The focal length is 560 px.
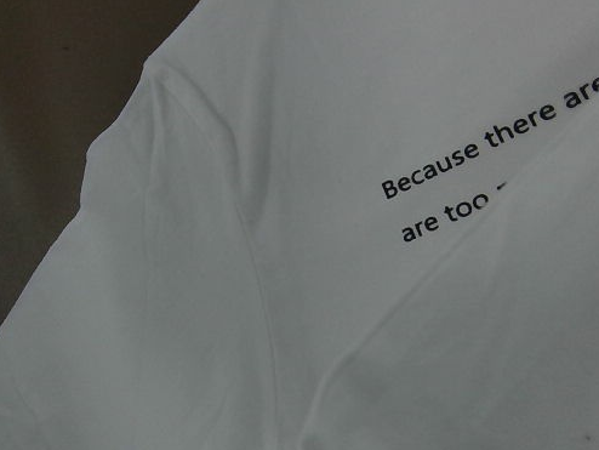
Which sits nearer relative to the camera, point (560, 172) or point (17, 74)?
point (560, 172)

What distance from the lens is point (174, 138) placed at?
0.332m

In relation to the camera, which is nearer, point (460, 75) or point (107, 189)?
point (460, 75)

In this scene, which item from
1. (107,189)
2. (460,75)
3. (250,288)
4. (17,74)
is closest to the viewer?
(460,75)

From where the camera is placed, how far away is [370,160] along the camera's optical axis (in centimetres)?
27.8

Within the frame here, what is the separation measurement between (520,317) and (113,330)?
0.224 metres

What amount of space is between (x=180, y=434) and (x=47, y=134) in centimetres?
22.4

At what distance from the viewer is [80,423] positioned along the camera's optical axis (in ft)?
1.071

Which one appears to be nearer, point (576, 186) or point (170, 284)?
point (576, 186)

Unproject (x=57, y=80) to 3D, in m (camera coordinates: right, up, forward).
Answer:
(-0.168, 0.100, 0.386)

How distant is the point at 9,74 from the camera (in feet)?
1.343

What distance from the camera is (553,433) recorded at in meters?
0.219

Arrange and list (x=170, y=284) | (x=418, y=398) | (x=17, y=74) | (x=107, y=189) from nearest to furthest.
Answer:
(x=418, y=398)
(x=170, y=284)
(x=107, y=189)
(x=17, y=74)

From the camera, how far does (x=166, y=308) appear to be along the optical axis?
314mm

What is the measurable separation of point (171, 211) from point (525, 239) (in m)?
0.189

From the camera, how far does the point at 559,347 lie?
22.6 centimetres

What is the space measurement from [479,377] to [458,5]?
0.171 m

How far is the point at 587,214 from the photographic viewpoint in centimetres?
23.1

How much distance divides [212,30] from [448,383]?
23.5 centimetres

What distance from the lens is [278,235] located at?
0.958 ft

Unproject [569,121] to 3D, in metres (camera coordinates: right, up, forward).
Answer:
(0.113, 0.043, 0.243)

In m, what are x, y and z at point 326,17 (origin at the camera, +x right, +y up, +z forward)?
(0.014, 0.109, 0.302)

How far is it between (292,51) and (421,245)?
128mm
